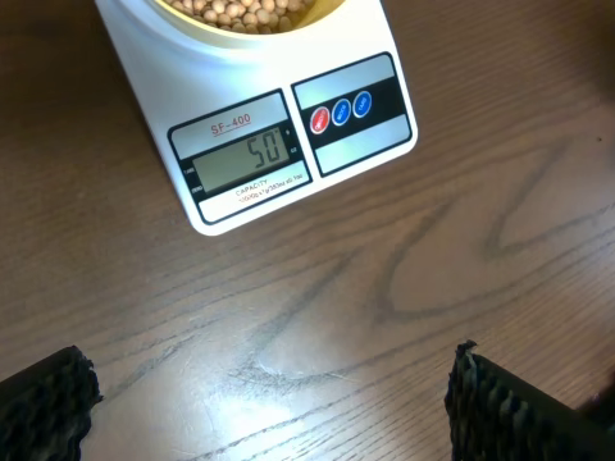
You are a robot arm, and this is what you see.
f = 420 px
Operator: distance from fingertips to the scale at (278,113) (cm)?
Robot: about 16.7 centimeters
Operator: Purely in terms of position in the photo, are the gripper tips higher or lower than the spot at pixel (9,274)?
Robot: lower
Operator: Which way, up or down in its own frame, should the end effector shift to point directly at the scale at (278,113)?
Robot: up
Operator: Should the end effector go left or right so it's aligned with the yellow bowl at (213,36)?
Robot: left
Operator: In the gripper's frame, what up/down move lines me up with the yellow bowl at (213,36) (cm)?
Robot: up 6.9 centimeters
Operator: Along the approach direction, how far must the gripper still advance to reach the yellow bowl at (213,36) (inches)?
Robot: about 5.1 inches
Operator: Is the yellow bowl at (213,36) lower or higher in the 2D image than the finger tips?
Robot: higher
